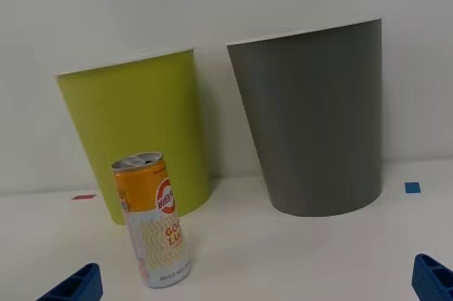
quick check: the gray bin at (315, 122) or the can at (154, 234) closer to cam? The can.
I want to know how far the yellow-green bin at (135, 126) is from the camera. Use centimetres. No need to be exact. ~55 centimetres.
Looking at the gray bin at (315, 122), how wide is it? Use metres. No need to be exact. ~0.17 metres.
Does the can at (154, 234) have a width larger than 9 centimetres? No.
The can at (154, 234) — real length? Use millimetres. ~141 millimetres.
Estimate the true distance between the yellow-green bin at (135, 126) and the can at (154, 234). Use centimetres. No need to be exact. ~19 centimetres.
